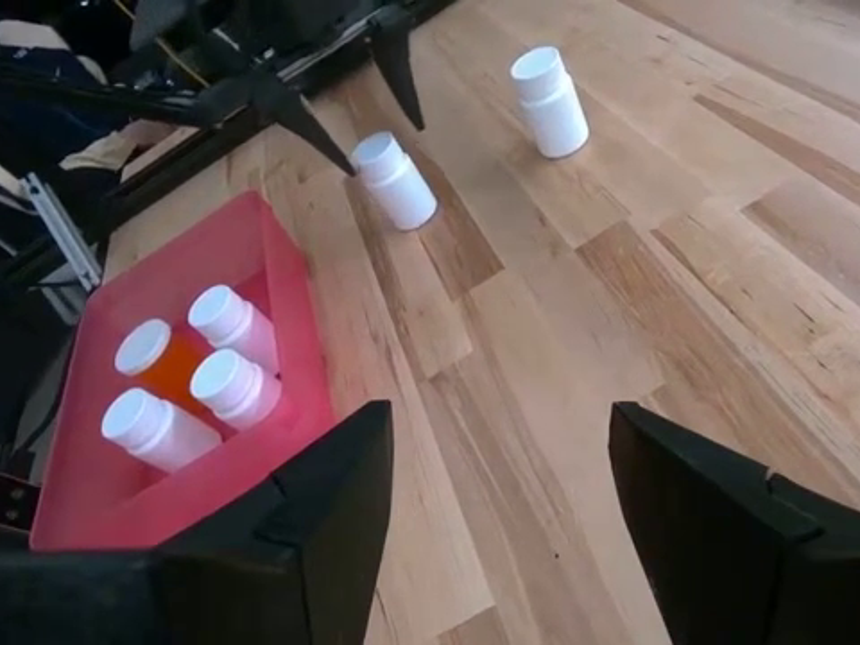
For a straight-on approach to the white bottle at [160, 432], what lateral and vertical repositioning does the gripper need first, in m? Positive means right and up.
-0.198, -0.142

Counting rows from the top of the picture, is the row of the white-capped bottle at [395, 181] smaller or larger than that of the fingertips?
smaller

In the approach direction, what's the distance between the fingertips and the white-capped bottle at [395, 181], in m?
0.352

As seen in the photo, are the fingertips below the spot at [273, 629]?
no

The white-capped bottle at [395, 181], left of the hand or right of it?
left

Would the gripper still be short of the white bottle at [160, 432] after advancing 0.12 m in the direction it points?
yes

